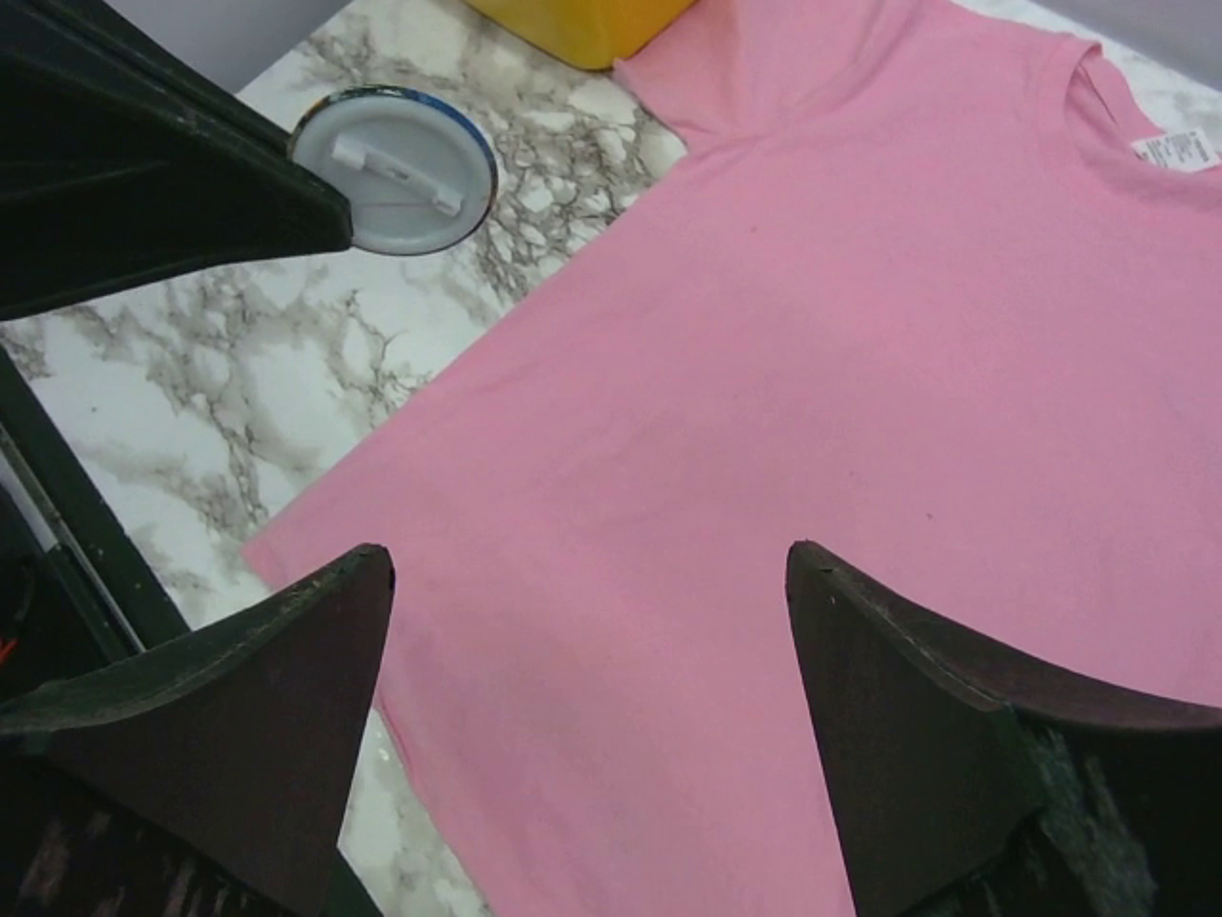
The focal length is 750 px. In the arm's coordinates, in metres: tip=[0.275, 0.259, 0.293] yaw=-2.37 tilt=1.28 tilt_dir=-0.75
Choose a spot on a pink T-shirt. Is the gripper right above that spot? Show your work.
Pink T-shirt: at (902, 329)
Where the gripper would land: (679, 703)
Offset right in the image ≈ 0.143 m
Offset up in the image ≈ 0.212 m
Image right, in the arm's axes = (cos(yaw), sin(yaw)) = (cos(-2.37), sin(-2.37)) = (-0.717, -0.697)
Image up, in the arm's axes = (-sin(yaw), cos(yaw)) = (0.697, -0.717)
Move = offset right * image right + offset up * image up = 0.143 * (-0.717, -0.697) + 0.212 * (0.697, -0.717) = (0.045, -0.252) m
Target = tip + move = (0.275, 0.259) + (0.045, -0.252) = (0.320, 0.007) m
Length of the move = sqrt(0.045^2 + (-0.252)^2) = 0.256 m
Lined up (within 0.02 m)? 0.256 >= 0.02, so no
